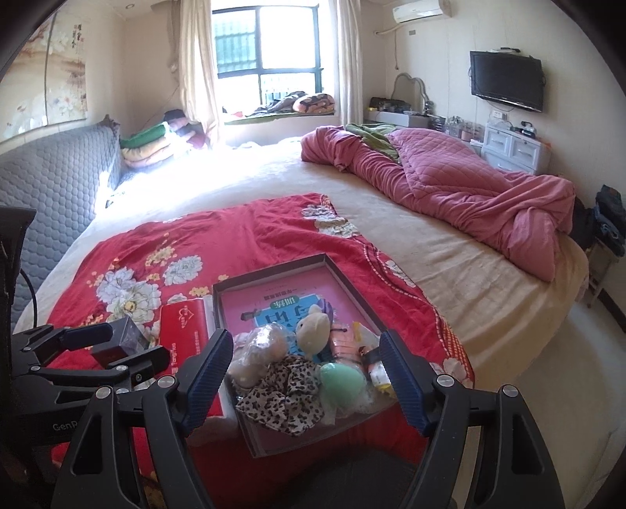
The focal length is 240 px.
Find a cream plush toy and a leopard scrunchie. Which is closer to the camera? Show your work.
Cream plush toy: pixel (313, 325), depth ≈ 27.0 cm
Leopard scrunchie: pixel (286, 392), depth ≈ 23.3 cm
Depths: 23.3 < 27.0
Closer: leopard scrunchie
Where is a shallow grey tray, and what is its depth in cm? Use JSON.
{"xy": [270, 274], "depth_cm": 44.7}
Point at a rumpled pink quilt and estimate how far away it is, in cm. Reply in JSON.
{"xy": [470, 184], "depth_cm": 61.7}
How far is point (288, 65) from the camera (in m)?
2.663
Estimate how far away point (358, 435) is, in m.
0.244
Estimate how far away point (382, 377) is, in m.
0.240
